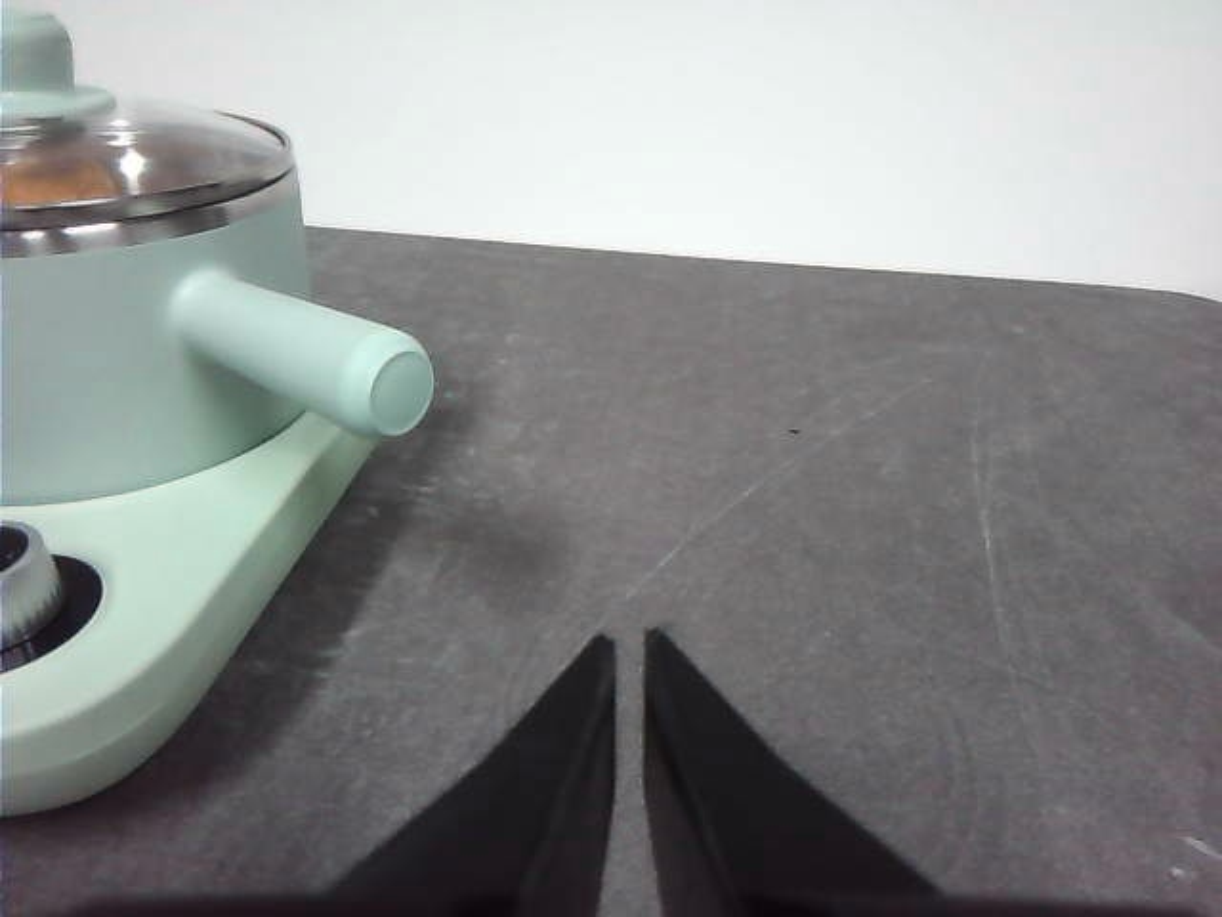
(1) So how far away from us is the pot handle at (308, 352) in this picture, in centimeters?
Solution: 23.9cm
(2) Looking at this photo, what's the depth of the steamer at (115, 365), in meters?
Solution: 0.262m
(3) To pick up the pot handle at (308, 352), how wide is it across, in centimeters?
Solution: 2.8cm
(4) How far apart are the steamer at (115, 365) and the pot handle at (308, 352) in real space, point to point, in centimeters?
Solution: 7.0cm
